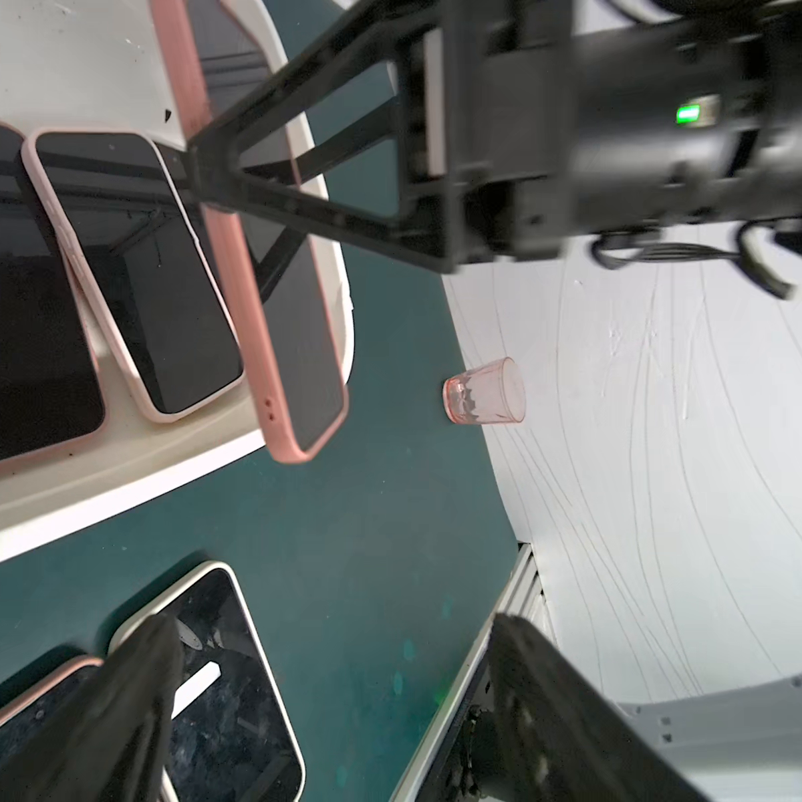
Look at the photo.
1. How far does the pink-cased phone near (230, 226) sit to either side of the jaws?
0.035 meters to the left
2. How much further along its pointing direction must the tool tip go to reach the level of the pink-cased phone near (230, 226)?
0.091 meters
3. What's the tool-frame vertical offset between the gripper's line and the pink-cased phone near (230, 226)?
0.066 meters up
